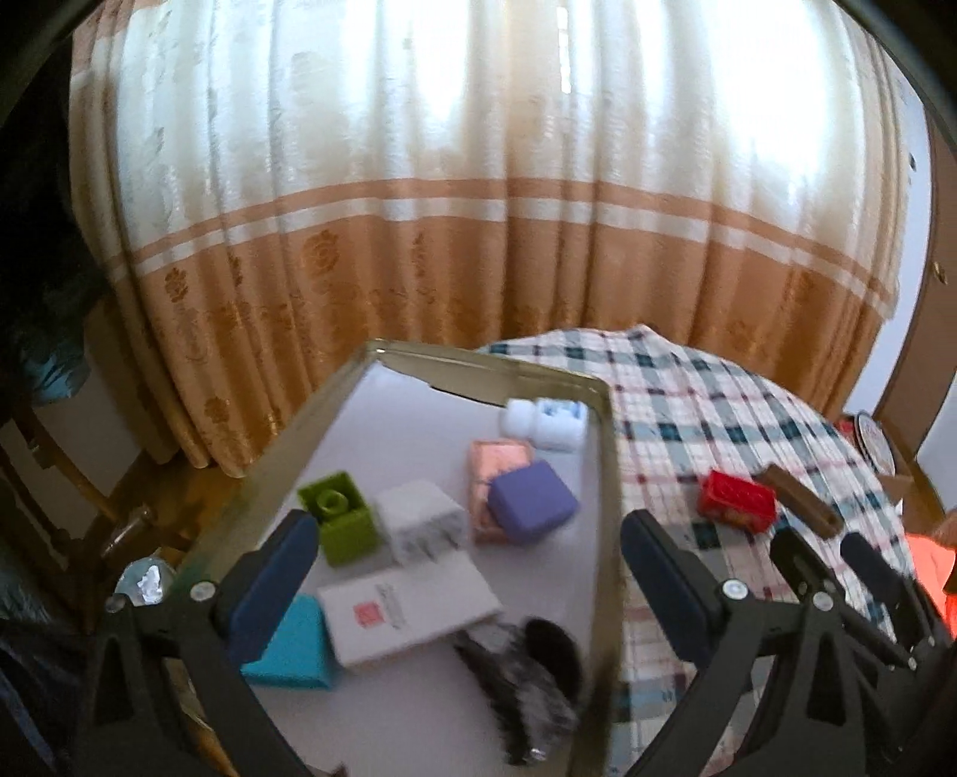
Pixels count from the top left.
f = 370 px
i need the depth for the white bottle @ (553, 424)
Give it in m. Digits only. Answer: 0.242
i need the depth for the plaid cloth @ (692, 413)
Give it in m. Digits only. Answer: 0.304
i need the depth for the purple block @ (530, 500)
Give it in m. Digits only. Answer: 0.186
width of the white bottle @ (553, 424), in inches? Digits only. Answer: 1.4
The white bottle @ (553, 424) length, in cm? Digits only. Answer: 6.0
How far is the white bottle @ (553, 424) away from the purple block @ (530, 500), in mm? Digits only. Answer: 72
